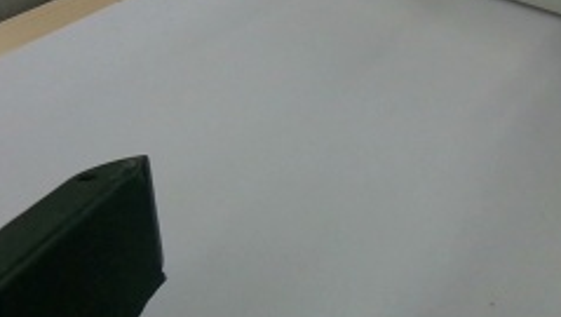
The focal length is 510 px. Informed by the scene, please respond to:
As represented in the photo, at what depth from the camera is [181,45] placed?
0.366 meters

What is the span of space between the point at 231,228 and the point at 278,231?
0.022 meters

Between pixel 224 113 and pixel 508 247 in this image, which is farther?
pixel 224 113

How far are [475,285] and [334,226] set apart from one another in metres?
0.067

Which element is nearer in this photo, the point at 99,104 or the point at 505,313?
the point at 505,313

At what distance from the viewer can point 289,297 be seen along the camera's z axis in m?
0.213

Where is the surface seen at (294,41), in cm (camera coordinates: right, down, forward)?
(1.1, -8.1, 35.2)

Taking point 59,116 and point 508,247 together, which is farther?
point 59,116

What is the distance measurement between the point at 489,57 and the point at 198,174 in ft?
0.636

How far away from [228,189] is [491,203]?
12.8 cm

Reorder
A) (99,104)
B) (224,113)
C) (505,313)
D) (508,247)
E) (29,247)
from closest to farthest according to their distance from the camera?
(29,247) → (505,313) → (508,247) → (224,113) → (99,104)

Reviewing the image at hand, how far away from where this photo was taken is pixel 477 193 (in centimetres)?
23.5

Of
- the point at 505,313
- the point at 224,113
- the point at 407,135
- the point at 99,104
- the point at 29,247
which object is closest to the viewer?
the point at 29,247

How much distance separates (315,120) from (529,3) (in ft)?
0.618

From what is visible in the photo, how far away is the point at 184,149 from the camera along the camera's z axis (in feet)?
0.944

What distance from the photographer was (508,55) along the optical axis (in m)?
0.309

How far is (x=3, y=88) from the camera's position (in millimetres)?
352

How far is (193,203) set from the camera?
10.15 inches

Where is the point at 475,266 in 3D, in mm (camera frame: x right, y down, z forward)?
(83, 46, 208)

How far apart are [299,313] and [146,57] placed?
0.222m

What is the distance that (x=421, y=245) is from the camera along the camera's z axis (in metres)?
0.220

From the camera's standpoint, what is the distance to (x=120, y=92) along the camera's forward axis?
13.09 inches

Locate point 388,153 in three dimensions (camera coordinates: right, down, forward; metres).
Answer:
(0.057, -0.002, 0.263)
